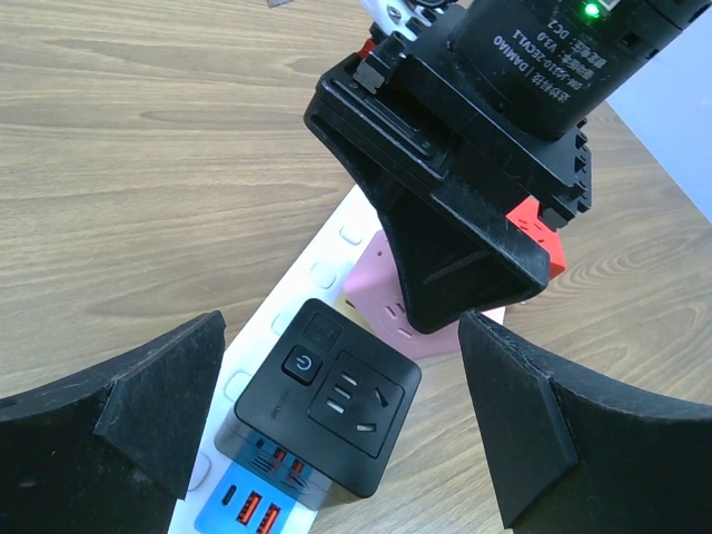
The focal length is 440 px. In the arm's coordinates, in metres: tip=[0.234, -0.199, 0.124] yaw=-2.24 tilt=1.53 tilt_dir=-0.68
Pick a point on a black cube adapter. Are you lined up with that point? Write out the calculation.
Black cube adapter: at (315, 423)
Going straight down, the gripper lands at: (317, 353)
Offset right in the image ≈ 0.002 m
Offset up in the image ≈ -0.027 m
Image right, in the arm's axes = (cos(yaw), sin(yaw)) = (cos(-2.24), sin(-2.24)) = (-0.620, -0.784)
Image up, in the arm's axes = (-sin(yaw), cos(yaw)) = (0.784, -0.620)
Move = offset right * image right + offset up * image up = 0.002 * (-0.620, -0.784) + (-0.027) * (0.784, -0.620) = (-0.022, 0.015) m
New position = tip + move = (0.234, -0.199) + (-0.022, 0.015) = (0.212, -0.184) m
Length of the move = sqrt((-0.022)^2 + 0.015^2) = 0.027 m
Lined up (within 0.02 m)? 0.027 >= 0.02, so no
